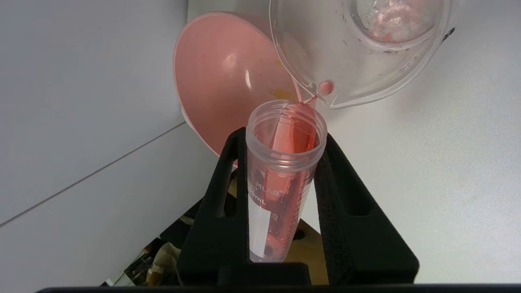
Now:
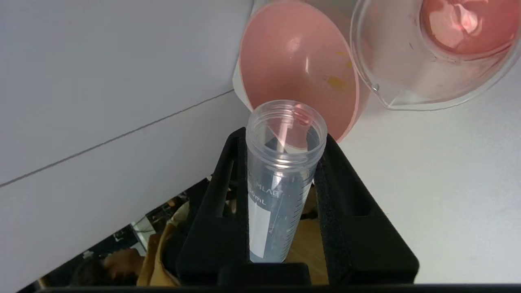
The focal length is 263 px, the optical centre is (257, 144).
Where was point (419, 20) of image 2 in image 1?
[351, 17]
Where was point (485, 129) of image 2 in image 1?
[436, 115]
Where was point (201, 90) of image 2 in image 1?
[147, 127]
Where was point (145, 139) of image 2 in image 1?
[90, 191]
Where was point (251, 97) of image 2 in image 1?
[196, 125]
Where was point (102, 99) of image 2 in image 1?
[21, 154]
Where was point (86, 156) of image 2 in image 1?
[14, 224]
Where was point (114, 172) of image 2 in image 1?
[58, 235]
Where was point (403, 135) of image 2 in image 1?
[360, 136]
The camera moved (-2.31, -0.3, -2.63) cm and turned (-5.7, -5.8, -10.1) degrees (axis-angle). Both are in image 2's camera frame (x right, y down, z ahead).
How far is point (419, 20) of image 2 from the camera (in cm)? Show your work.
In image 1: (351, 17)
Lens distortion: small
Without the rotation = (351, 17) rotated by (5.7, 5.8, 10.1) degrees = (414, -1)
Disparity in y = -1 − 20 = -21 px
Pixels from centre = -1 − 144 = -145 px
Depth = (focal length × move down − pixels from centre × move ahead) / disparity = (263 × (-0.3) − (-145) × (-2.63)) / (-21) = (-78.9 − 381.35) / (-21) = -460.25 / (-21) = 21.9 cm
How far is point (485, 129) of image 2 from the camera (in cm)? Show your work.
In image 1: (436, 115)
Lens distortion: small
Without the rotation = (436, 115) rotated by (5.7, 5.8, 10.1) degrees = (485, 122)
Disparity in y = 122 − 129 = -7 px, too small to triangulate
Depth ≈ 22.3 cm
